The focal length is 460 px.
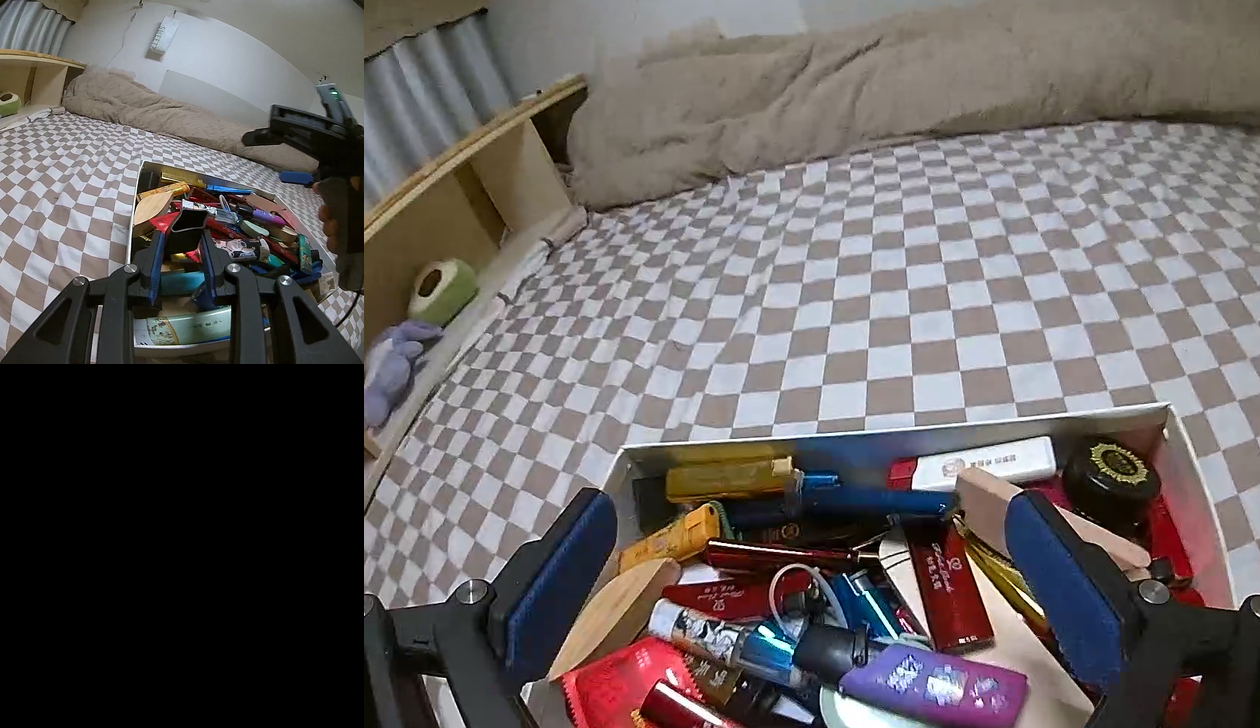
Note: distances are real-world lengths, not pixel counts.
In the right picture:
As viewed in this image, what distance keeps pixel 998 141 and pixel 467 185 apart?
45.90 inches

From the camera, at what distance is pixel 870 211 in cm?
58.2

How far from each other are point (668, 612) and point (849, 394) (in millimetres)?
244

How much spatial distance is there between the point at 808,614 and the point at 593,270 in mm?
687

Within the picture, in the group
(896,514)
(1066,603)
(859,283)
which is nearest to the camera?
(1066,603)

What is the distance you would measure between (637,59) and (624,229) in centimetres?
41.0

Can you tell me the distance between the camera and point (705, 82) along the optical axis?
760mm

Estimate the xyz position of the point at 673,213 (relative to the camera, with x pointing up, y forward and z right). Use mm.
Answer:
(274, 780, -252)

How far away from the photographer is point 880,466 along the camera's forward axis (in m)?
0.23

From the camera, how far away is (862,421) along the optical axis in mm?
363

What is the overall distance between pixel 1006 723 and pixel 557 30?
4.856ft

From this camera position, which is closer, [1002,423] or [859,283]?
[1002,423]

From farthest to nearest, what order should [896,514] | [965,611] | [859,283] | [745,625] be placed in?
[859,283] → [896,514] → [745,625] → [965,611]

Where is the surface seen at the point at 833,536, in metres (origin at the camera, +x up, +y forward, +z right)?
(-0.080, 0.205, 0.010)

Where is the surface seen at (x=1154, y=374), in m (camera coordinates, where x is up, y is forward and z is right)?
(-0.009, 0.298, 0.275)

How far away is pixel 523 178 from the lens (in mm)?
855

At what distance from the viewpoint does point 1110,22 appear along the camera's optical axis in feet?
1.70

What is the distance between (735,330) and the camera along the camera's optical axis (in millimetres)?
489

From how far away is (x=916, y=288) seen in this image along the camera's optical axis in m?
0.45

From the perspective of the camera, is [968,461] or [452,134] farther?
[452,134]

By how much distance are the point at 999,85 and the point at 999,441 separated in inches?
27.48

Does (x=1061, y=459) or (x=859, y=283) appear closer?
(x=1061, y=459)

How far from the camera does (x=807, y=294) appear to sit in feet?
1.63
